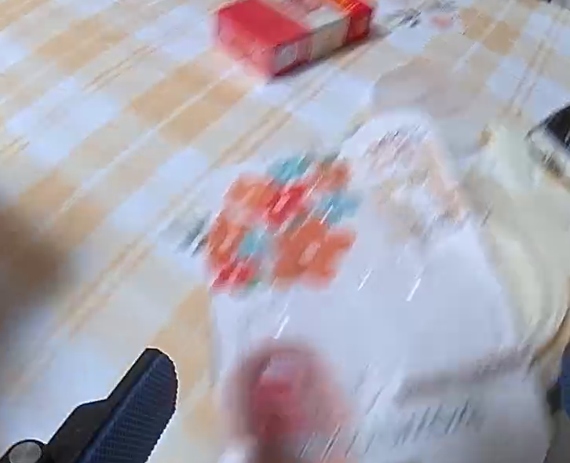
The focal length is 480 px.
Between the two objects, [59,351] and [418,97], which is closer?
[59,351]

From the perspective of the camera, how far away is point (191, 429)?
16.2cm

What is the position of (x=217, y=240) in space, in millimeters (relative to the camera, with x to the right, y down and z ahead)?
(-29, 4, 207)

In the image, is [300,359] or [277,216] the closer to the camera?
[300,359]

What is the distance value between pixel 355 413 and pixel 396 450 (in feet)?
0.065

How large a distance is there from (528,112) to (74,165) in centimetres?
26.6

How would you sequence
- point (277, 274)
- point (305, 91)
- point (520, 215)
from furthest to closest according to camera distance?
point (305, 91) > point (520, 215) > point (277, 274)

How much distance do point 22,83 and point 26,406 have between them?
19.9 cm

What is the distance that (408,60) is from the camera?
291 millimetres

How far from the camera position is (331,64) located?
11.11 inches

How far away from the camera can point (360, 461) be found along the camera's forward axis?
0.497 feet

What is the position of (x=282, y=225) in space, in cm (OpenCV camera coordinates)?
(-0.1, -0.3, 21.0)

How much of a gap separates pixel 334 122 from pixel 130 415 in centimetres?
19.4

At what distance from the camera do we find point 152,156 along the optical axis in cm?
23.3

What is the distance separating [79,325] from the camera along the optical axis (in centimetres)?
18.1

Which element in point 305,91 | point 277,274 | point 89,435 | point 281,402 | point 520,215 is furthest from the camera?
point 305,91

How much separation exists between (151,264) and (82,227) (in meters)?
0.040

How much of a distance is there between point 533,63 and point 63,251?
0.326m

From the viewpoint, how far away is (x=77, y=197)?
21.7 centimetres

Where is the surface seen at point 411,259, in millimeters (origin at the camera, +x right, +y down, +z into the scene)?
(51, 11, 193)

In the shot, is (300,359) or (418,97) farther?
(418,97)

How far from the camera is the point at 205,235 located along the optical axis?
0.684 ft

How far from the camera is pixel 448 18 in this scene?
329mm
